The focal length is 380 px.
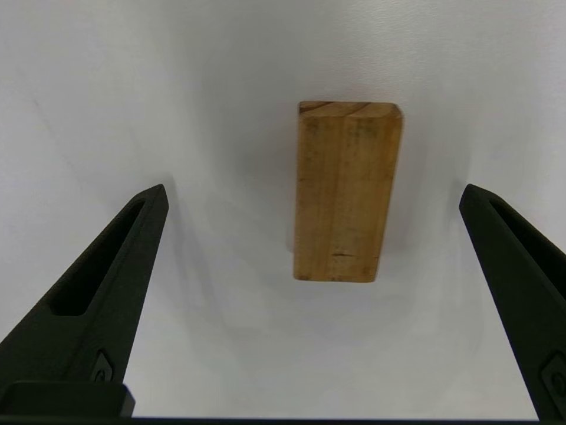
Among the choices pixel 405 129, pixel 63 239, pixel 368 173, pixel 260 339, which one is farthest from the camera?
pixel 260 339

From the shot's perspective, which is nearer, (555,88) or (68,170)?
(555,88)

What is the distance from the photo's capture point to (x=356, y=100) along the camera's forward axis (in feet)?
0.47

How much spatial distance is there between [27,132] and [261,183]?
98 mm

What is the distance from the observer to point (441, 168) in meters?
0.15

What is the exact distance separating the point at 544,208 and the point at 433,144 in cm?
6.0

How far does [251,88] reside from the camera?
14.3cm

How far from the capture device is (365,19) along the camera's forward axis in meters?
0.13

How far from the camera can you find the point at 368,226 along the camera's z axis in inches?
5.37

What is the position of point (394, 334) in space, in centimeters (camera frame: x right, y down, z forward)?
(6.0, 6.5, 20.3)

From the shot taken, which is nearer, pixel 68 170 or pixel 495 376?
pixel 68 170

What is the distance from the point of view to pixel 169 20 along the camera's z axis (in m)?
0.13

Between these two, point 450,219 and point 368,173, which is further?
point 450,219

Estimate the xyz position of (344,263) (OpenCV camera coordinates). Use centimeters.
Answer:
(2.3, 1.9, 14.5)

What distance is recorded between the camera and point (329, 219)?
0.445 feet

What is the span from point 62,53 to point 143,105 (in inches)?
1.30

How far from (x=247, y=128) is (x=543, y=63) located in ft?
0.36

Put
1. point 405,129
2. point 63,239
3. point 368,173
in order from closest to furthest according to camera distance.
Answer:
point 368,173 → point 405,129 → point 63,239

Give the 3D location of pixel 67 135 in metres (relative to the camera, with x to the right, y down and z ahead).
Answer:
(-0.088, -0.031, 0.154)

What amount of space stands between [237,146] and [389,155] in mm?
62

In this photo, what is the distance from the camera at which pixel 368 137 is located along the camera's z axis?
12.1 centimetres

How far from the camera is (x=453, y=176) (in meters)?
0.16

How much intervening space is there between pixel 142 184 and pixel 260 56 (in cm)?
7.3
